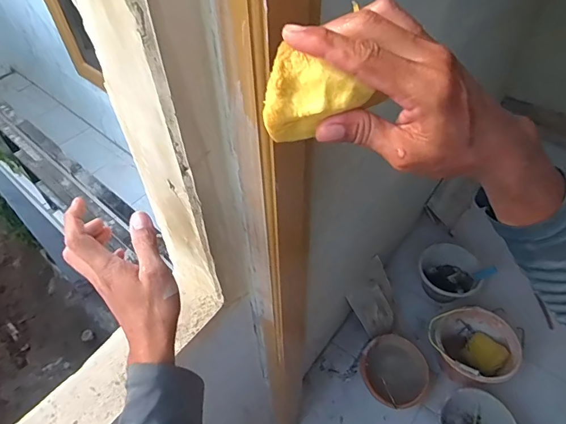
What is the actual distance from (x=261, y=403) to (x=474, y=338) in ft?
2.616

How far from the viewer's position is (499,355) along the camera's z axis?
1.439 meters

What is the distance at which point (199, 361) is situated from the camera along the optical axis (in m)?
1.386

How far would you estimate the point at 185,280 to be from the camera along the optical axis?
65.6 centimetres

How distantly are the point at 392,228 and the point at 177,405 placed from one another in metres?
1.373

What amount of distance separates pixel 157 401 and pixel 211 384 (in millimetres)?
1118

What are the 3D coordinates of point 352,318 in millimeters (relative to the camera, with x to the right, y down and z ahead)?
(275, 421, 1627)

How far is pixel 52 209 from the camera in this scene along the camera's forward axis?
87.98 inches

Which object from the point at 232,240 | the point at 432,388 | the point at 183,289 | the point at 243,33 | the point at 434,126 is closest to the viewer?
the point at 434,126

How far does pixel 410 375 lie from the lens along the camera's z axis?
1.431 meters

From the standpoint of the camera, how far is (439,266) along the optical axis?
5.812ft

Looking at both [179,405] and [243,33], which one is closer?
[243,33]

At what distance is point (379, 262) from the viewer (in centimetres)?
160.0

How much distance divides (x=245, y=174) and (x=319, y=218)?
112.9 centimetres

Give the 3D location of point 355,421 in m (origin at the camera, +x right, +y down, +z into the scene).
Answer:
(0.253, 0.728, 1.426)

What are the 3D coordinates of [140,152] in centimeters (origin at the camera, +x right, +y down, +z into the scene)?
(-16.2, -6.7, 46.7)

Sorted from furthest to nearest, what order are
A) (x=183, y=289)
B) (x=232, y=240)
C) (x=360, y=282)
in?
1. (x=360, y=282)
2. (x=183, y=289)
3. (x=232, y=240)

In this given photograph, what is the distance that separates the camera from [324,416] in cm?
144.9

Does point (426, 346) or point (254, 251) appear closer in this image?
point (254, 251)

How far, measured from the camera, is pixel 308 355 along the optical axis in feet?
5.099

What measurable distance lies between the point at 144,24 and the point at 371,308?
1.368m

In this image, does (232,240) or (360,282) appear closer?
(232,240)

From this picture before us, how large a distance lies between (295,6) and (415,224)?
1462 millimetres
